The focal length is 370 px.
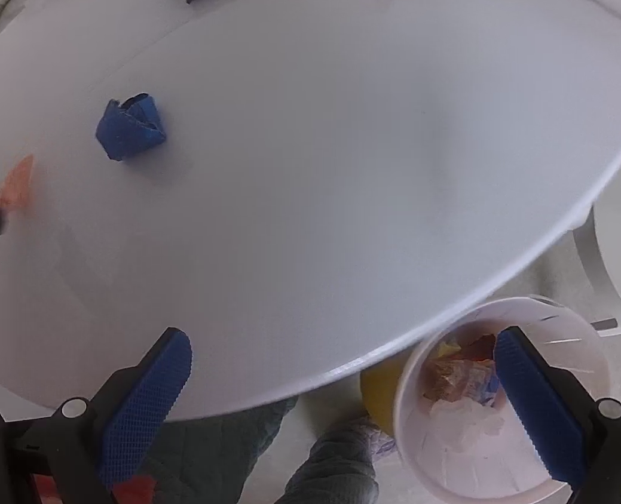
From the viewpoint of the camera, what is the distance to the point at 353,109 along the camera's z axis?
17.0cm

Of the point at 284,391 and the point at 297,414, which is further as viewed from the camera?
the point at 297,414

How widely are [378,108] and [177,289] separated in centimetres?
13.4

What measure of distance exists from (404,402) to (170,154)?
1.092 ft

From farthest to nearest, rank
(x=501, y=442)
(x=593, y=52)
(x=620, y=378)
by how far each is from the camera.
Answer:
(x=620, y=378) → (x=501, y=442) → (x=593, y=52)

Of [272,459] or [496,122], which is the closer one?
[496,122]

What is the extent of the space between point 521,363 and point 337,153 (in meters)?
0.122

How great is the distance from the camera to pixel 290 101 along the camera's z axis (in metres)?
0.180

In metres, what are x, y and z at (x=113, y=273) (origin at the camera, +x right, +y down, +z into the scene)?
(-0.114, 0.014, 0.192)

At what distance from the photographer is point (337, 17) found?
0.183 m

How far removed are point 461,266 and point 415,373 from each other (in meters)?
0.300

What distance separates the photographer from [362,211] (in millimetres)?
161

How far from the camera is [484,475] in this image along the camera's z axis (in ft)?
1.206

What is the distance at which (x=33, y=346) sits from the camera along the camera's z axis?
20.6cm

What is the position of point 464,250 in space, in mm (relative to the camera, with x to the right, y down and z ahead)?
(65, 0, 147)

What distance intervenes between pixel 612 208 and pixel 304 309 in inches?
19.58

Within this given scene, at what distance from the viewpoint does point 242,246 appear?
0.173 m

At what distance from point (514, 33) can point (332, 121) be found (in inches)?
4.65

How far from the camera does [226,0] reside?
0.685 feet

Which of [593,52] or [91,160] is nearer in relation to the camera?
[593,52]

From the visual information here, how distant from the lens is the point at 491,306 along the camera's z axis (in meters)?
0.356

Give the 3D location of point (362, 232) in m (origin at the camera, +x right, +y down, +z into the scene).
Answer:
(0.023, -0.008, 0.160)

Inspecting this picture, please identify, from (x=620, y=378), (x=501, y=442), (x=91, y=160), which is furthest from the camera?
(x=620, y=378)
